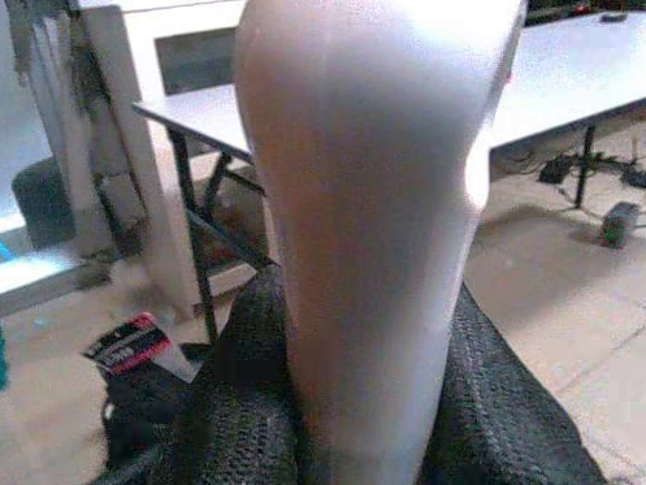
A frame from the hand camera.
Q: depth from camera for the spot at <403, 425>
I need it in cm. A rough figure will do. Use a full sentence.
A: From where the picture was taken, the spot at <403, 425> is about 6 centimeters away.
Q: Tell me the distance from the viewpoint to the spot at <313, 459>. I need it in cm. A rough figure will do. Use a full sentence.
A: The z-distance from the camera to the spot at <313, 459> is 7 centimeters.
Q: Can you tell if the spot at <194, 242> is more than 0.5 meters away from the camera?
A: yes
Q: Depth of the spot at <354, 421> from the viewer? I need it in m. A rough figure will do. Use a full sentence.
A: From where the picture was taken, the spot at <354, 421> is about 0.06 meters away.
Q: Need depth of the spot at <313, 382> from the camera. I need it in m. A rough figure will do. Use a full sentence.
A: Seen from the camera, the spot at <313, 382> lies at a depth of 0.06 meters.
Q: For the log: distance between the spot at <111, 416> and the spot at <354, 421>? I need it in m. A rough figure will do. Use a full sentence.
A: The spot at <354, 421> lies at a distance from the spot at <111, 416> of about 0.87 meters.
